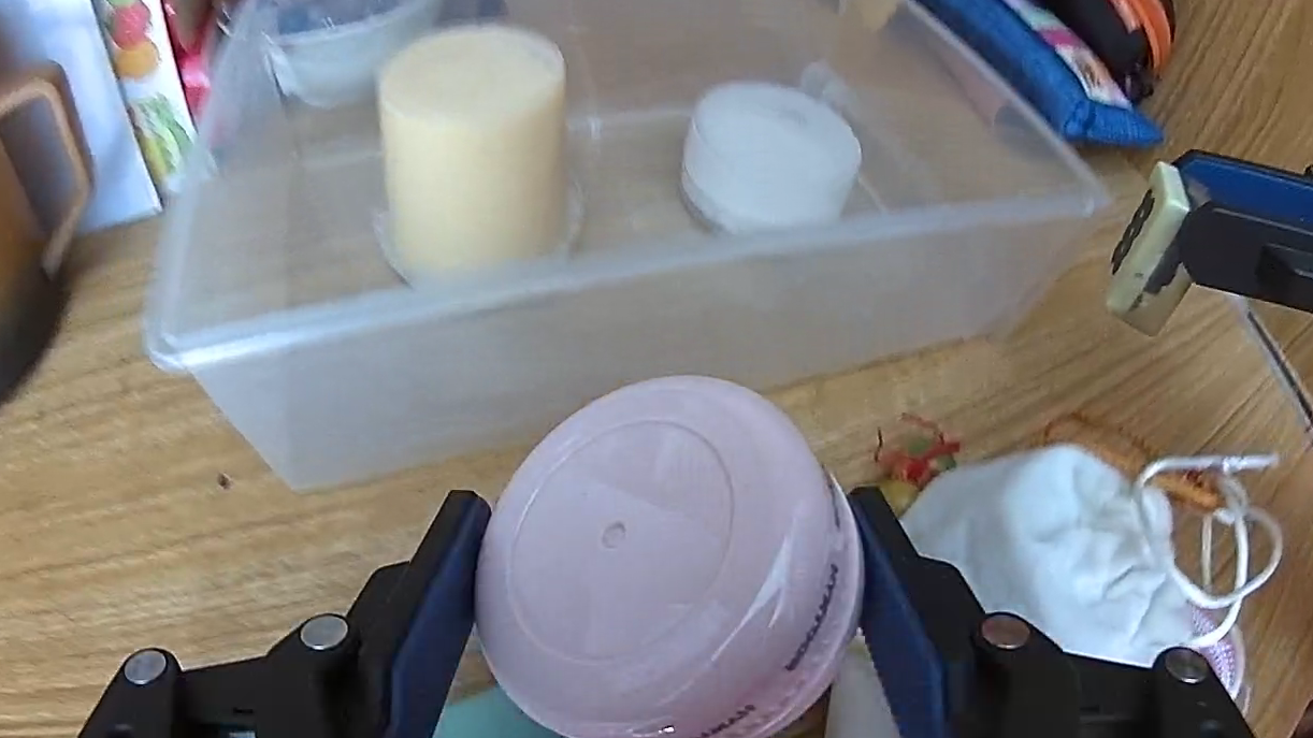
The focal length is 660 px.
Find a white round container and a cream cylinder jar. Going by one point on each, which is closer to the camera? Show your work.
White round container: pixel (768, 155), depth ≈ 22.4 cm
Cream cylinder jar: pixel (472, 143), depth ≈ 16.0 cm
Compare the depths: 16.0 < 22.4
Closer: cream cylinder jar
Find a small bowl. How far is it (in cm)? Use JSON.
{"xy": [356, 35], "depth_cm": 20.8}
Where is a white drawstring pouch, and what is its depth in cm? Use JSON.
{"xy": [1042, 562], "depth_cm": 11.6}
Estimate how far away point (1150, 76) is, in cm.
30.2
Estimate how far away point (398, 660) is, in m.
0.071
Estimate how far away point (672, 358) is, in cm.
16.6
